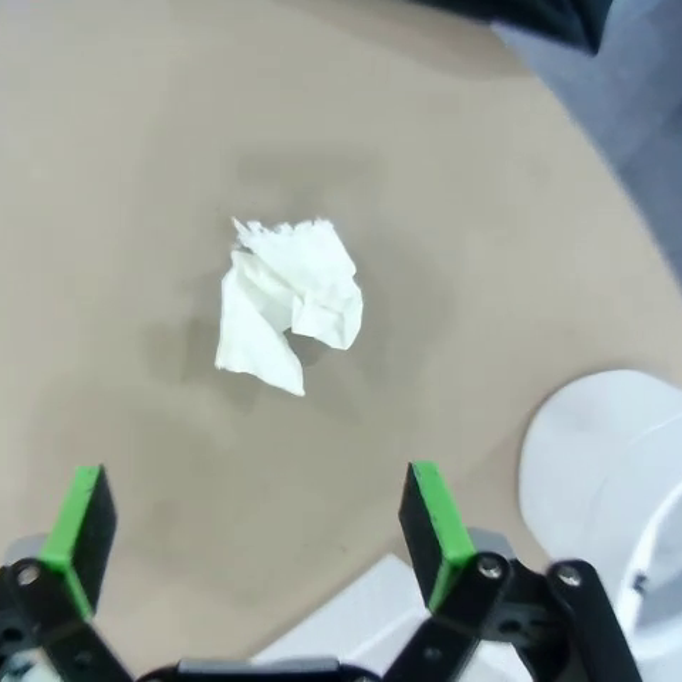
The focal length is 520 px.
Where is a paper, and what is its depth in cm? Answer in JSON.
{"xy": [289, 280], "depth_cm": 25.7}
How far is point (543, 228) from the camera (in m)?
0.290
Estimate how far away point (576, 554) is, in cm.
24.5
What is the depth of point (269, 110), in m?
0.268
